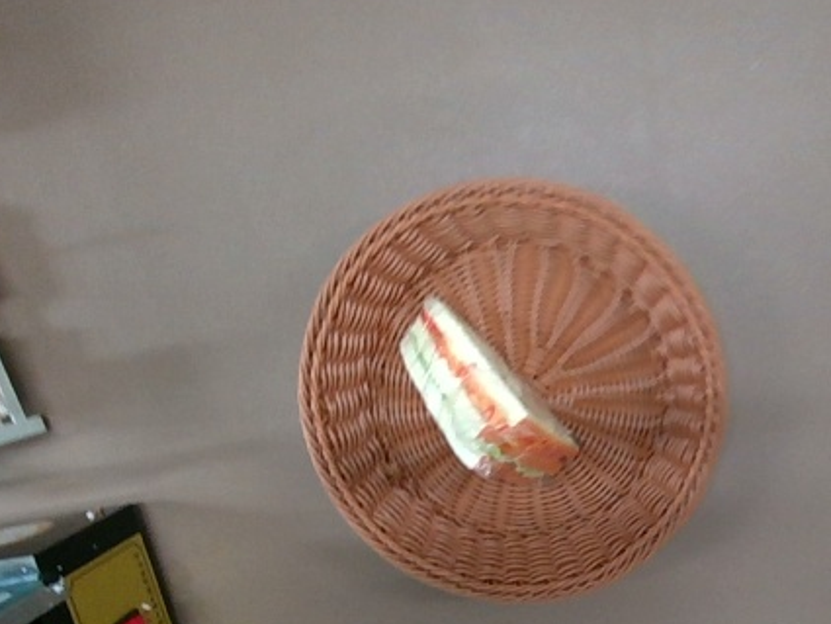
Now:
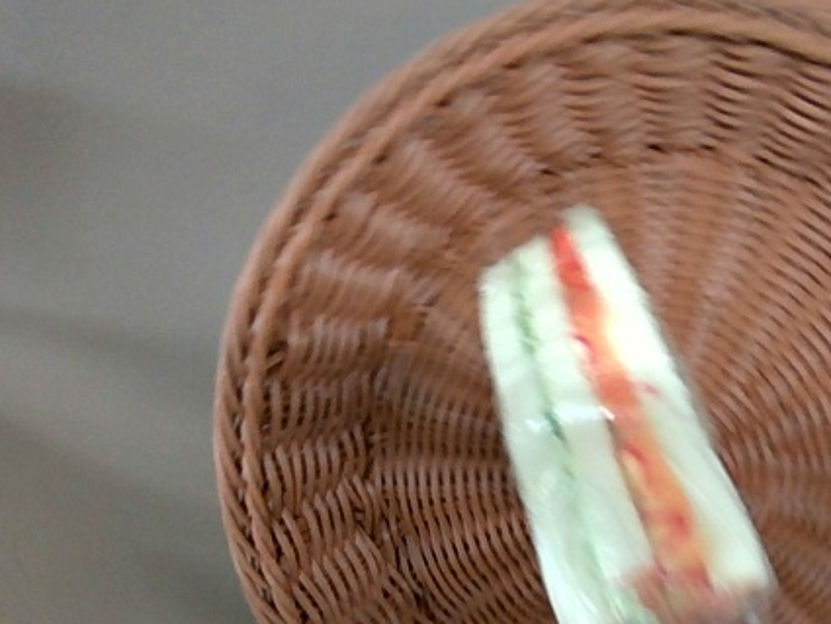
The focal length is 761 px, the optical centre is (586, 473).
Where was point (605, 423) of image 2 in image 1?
[459, 385]
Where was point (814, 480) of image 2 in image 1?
[591, 375]
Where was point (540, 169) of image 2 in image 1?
[406, 288]
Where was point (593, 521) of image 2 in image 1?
[463, 422]
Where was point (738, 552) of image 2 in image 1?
[514, 410]
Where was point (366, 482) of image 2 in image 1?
[388, 462]
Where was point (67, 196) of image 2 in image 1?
[204, 386]
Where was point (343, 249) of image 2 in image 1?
[335, 359]
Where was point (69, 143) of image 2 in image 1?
[197, 362]
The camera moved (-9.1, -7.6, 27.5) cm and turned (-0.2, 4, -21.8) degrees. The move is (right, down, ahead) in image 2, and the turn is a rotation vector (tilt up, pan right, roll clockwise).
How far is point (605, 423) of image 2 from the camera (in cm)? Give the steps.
Same point in image 1: (459, 385)
Lens distortion: small
Without the rotation = (459, 385) rotated by (0.2, -4, 21.8) degrees = (448, 330)
Shift in x = 448 − 605 = -157 px
Pixels from centre = 448 − 586 = -138 px
Depth = (focal length × move right − pixels from centre × move ahead) / shift = (761 × (-9.1) − (-138) × 27.5) / (-157) = (-6925.1 − (-3795)) / (-157) = -3130.1 / (-157) = 19.9 cm
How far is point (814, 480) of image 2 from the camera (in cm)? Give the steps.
Same point in image 1: (591, 375)
Lens distortion: small
Without the rotation = (591, 375) rotated by (0.2, -4, 21.8) degrees = (576, 371)
Shift in x = 576 − 814 = -238 px
Pixels from centre = 576 − 586 = -10 px
Depth = (focal length × move right − pixels from centre × move ahead) / shift = (761 × (-9.1) − (-10) × 27.5) / (-238) = (-6925.1 − (-275)) / (-238) = -6650.1 / (-238) = 27.9 cm
